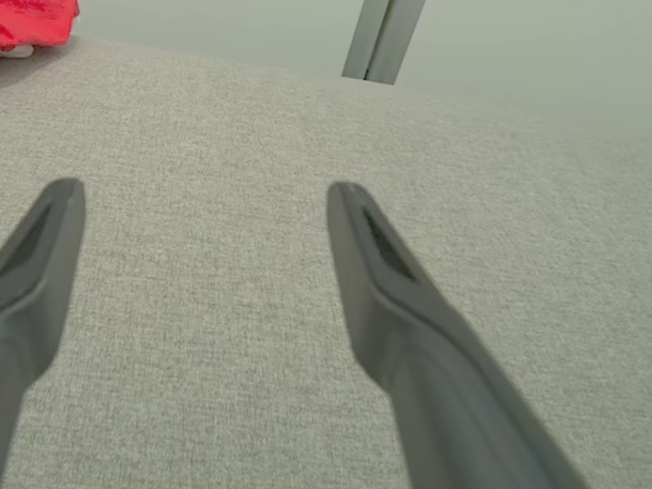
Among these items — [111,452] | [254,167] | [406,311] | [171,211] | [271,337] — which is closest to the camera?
[406,311]

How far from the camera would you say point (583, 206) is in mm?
407

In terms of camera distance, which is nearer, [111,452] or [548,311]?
[111,452]

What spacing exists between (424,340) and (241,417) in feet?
0.531

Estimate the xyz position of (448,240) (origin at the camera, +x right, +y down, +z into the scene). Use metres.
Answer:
(0.063, -0.004, 0.338)

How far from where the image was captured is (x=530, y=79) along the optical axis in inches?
34.40

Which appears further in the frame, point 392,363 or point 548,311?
point 548,311

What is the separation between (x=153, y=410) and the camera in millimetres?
217

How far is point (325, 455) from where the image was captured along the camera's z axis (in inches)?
8.98

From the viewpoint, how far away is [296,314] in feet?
0.880

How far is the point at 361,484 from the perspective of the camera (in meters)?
0.225

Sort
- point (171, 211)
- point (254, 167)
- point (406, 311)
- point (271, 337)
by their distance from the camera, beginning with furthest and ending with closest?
point (254, 167) > point (171, 211) > point (271, 337) > point (406, 311)

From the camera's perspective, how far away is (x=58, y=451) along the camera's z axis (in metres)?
0.195

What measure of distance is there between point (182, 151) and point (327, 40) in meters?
0.513

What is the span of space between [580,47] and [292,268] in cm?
71.8

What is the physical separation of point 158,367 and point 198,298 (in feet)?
0.126

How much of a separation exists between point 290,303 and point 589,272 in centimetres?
17.1

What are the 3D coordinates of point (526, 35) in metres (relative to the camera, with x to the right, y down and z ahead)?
(0.260, -0.277, 0.830)

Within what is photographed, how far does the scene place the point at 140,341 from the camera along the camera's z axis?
233 millimetres

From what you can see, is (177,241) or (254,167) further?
(254,167)

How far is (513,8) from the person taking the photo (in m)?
0.803

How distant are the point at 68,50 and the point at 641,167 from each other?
437 millimetres

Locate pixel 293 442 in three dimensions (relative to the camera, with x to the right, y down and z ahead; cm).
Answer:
(-1.2, 7.0, 22.7)
